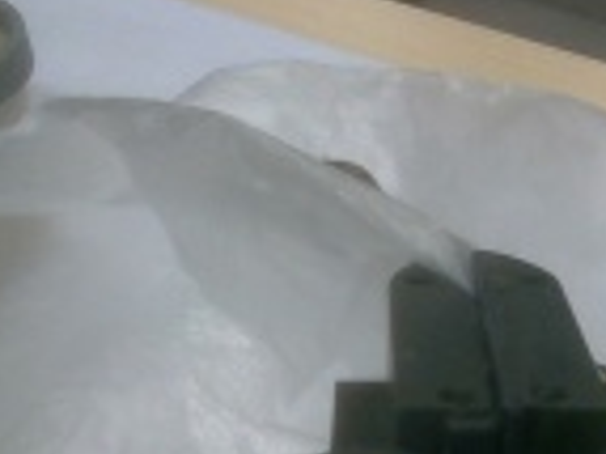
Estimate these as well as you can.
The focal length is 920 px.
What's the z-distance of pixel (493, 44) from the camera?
53.4 cm
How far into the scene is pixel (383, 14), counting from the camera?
56.3 cm
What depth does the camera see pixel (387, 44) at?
53.4 cm
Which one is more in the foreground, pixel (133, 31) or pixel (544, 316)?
Pixel (544, 316)
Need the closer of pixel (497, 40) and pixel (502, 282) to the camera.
Pixel (502, 282)
